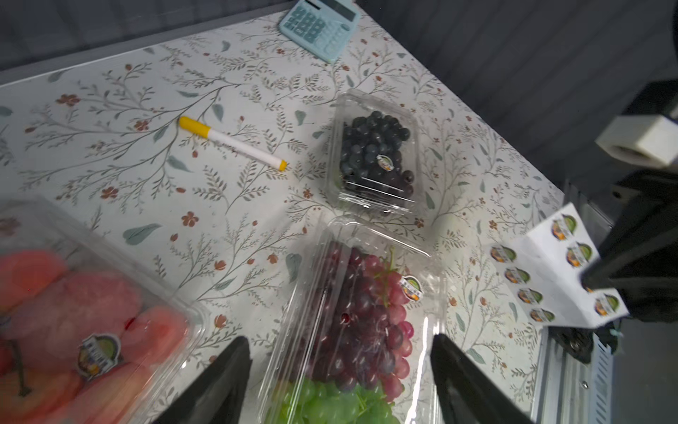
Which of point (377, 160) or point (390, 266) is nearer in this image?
point (390, 266)

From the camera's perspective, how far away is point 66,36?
30.6 centimetres

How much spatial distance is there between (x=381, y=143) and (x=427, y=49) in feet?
1.50

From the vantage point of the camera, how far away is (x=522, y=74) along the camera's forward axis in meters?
0.53

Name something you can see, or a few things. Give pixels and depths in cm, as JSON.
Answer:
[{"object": "strawberries", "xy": [73, 305], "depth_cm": 16.5}]

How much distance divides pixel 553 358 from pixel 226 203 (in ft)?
1.69

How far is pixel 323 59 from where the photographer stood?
457mm

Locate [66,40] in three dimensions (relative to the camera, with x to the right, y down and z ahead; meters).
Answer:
(-0.354, -0.208, 0.308)

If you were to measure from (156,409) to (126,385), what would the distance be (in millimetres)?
47

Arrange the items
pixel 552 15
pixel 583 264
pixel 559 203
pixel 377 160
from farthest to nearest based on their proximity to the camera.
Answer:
pixel 559 203, pixel 552 15, pixel 377 160, pixel 583 264

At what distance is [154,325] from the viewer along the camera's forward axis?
187 mm

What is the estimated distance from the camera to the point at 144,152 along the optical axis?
0.917 feet

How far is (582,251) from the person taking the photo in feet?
0.64

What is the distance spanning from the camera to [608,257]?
19.1cm

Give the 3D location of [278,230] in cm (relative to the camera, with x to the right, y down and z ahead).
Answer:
(-7.5, 2.3, 29.6)

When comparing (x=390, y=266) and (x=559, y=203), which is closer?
(x=390, y=266)

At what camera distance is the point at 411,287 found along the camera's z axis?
0.22 m

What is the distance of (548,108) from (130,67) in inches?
31.03
